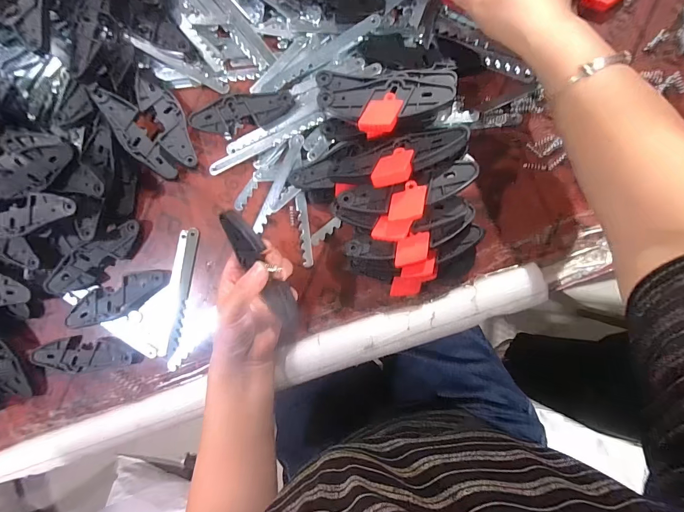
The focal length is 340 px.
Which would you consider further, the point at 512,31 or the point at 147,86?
the point at 147,86

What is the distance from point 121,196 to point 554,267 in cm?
48.5

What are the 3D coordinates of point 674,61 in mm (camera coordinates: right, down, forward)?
(337, -197, 348)

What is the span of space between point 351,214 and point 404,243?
2.31 inches

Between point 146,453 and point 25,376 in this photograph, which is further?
point 146,453

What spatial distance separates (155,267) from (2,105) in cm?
23.5

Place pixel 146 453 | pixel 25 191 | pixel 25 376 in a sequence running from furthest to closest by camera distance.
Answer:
pixel 146 453 > pixel 25 376 > pixel 25 191

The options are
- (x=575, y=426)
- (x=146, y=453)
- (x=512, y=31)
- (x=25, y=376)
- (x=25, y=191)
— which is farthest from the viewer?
(x=146, y=453)

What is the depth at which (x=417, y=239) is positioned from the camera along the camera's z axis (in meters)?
0.327

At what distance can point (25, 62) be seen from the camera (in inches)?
16.15

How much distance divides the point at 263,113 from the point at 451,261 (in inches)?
10.32

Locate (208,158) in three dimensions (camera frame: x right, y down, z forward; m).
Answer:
(-0.159, -0.116, 0.407)

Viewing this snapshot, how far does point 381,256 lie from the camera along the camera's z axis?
337mm

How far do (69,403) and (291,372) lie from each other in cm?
27.6

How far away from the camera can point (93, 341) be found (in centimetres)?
40.2

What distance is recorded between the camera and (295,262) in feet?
1.269

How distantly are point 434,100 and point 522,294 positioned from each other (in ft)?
0.689

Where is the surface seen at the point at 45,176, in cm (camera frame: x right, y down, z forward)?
(-31.4, -8.4, 36.3)

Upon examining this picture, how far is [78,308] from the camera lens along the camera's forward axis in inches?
15.83

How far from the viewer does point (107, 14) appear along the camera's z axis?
386 mm

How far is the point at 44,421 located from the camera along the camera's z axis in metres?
0.411

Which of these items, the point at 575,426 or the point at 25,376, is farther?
the point at 575,426

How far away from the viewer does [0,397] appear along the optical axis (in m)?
0.402
